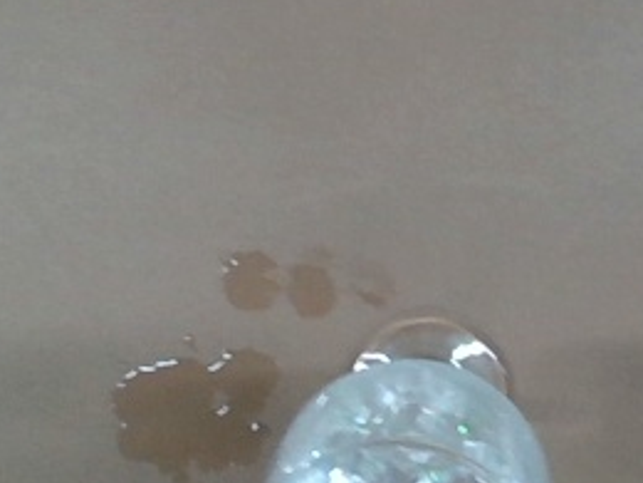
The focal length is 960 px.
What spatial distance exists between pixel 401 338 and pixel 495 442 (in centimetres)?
20.4

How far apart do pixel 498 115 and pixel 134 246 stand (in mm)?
161

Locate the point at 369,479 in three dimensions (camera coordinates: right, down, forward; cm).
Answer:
(1.0, 4.8, 19.6)

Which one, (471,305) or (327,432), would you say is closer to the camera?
(327,432)

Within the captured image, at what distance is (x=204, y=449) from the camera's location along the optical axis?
0.417m

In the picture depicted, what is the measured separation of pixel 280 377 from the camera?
0.410m

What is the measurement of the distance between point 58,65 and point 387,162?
5.66 inches

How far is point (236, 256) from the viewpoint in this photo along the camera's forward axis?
411 millimetres

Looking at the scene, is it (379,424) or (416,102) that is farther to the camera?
(416,102)

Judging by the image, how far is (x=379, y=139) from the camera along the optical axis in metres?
0.399

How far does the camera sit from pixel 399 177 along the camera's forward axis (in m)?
0.399

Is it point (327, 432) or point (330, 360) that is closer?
point (327, 432)

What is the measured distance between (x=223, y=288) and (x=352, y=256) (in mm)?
55

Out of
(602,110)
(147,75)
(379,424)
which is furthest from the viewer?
(147,75)

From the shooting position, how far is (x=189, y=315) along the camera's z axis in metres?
0.416

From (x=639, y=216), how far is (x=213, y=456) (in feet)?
0.670

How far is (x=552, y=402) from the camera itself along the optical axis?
393 mm

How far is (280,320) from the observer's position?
0.409 metres

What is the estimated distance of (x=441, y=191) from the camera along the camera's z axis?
15.60 inches

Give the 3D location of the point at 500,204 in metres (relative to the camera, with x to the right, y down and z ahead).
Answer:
(0.075, -0.016, 0.392)

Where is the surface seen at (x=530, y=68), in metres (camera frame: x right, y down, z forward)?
(0.087, -0.072, 0.388)

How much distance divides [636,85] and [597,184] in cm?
4.4

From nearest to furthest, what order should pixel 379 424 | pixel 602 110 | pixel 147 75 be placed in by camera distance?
pixel 379 424, pixel 602 110, pixel 147 75
